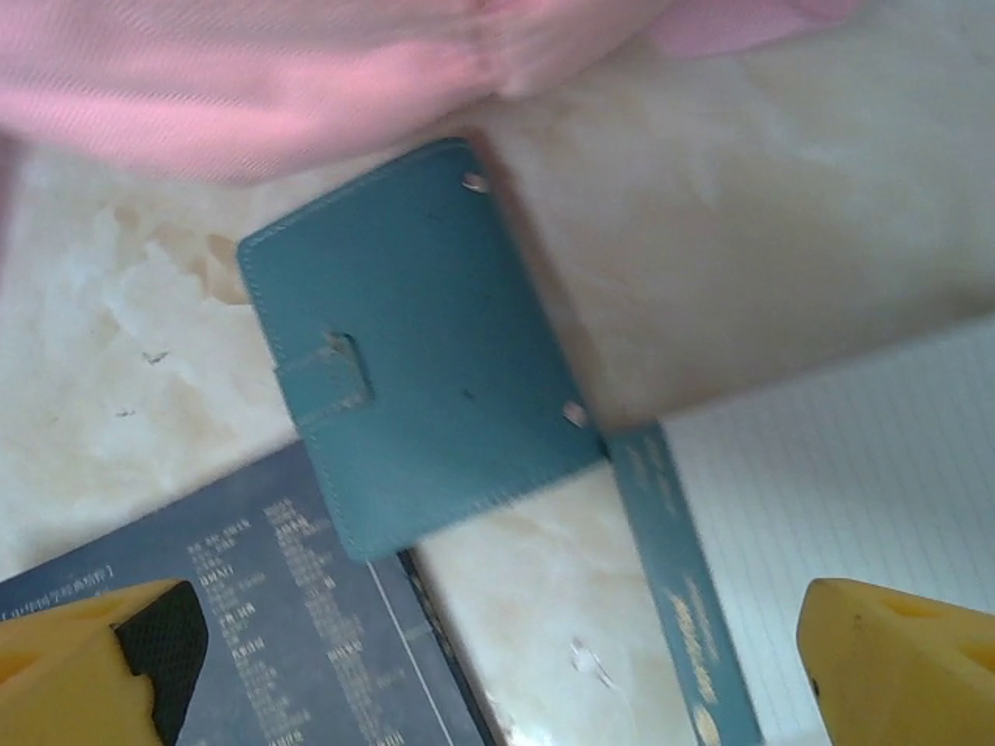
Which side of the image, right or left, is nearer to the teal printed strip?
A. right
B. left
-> A.
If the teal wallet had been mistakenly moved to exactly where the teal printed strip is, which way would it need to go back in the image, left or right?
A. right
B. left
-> B.
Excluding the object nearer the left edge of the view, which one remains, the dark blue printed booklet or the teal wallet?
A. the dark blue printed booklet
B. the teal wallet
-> B.
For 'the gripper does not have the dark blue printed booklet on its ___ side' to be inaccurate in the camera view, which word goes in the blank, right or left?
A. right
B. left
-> B.
